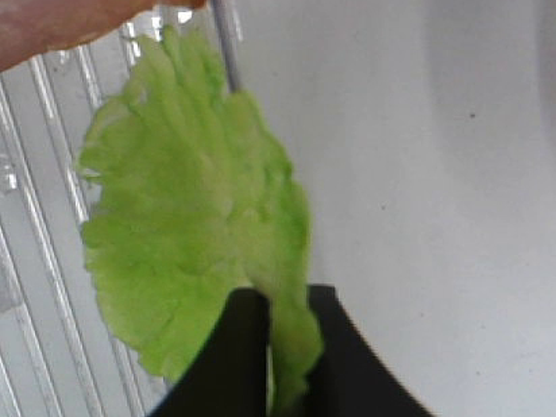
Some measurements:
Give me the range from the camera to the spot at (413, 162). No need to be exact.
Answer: 17cm
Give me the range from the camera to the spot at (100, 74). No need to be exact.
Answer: 16cm
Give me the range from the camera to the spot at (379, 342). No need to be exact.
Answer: 18cm
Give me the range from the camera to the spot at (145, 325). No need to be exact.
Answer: 17cm
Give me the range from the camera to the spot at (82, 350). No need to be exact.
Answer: 18cm
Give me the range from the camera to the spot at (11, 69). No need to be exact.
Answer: 16cm
